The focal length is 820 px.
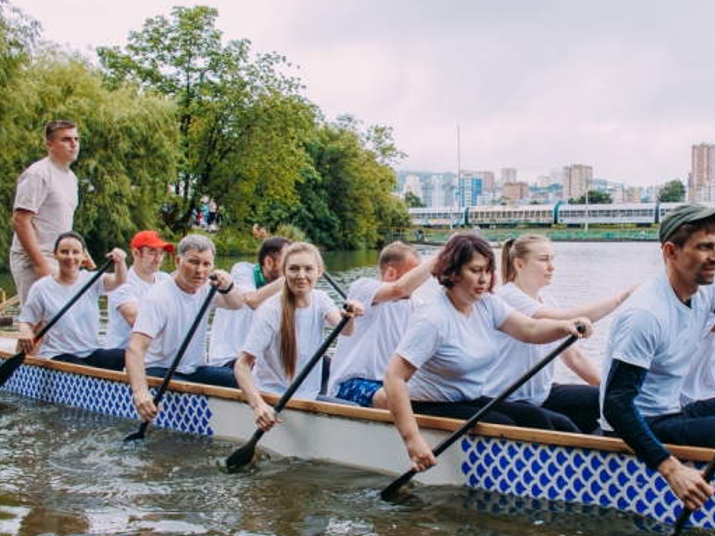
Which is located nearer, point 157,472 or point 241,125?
point 157,472

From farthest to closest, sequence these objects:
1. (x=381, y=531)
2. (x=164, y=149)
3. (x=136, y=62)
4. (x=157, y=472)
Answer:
(x=136, y=62), (x=164, y=149), (x=157, y=472), (x=381, y=531)

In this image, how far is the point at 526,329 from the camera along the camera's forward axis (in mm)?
4464

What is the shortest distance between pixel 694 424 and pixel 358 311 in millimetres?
2093

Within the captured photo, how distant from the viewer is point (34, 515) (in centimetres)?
439

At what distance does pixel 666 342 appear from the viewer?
144 inches

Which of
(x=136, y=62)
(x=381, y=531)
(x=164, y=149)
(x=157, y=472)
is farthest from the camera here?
(x=136, y=62)

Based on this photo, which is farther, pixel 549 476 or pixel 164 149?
pixel 164 149

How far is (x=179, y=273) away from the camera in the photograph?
247 inches

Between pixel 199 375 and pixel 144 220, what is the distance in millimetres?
19441

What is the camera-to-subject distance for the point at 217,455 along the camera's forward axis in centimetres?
560

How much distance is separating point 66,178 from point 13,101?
14.0m

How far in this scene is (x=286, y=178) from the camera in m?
36.6

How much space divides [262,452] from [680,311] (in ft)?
9.72

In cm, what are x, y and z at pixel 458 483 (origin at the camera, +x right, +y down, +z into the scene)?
(56, 120, 453)

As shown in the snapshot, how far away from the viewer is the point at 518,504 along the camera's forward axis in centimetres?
425

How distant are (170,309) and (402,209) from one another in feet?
179

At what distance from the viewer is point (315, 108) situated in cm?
3859

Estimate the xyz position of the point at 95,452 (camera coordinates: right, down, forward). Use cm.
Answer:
(-178, 126, 572)

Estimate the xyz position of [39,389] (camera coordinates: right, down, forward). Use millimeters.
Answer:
(-2757, 1064, 7346)

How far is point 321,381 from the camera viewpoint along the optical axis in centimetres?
593

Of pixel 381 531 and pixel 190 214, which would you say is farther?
pixel 190 214

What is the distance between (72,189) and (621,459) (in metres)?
5.64
